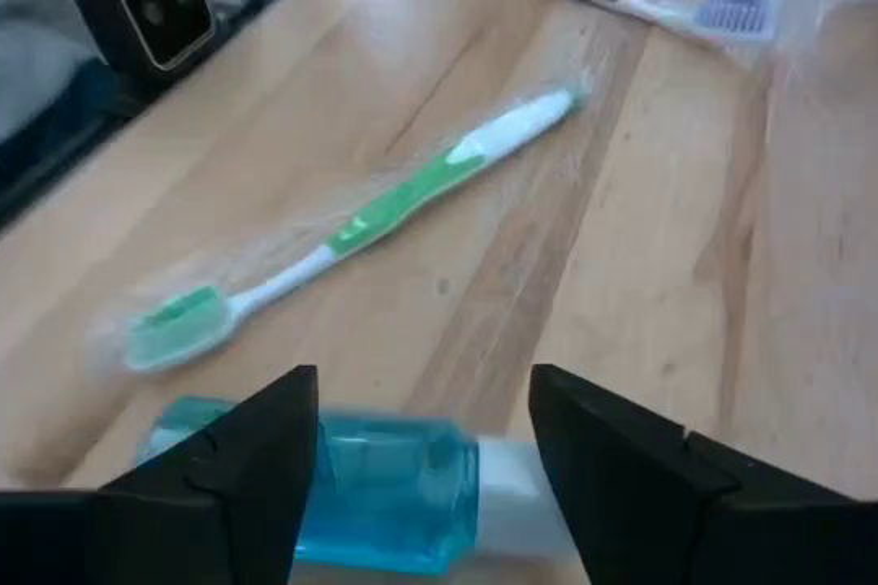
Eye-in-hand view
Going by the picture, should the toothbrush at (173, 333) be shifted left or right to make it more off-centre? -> Left.
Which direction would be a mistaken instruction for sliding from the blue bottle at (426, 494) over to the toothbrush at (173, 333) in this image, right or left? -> Right.
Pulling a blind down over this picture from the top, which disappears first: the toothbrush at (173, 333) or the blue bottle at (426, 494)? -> The toothbrush.
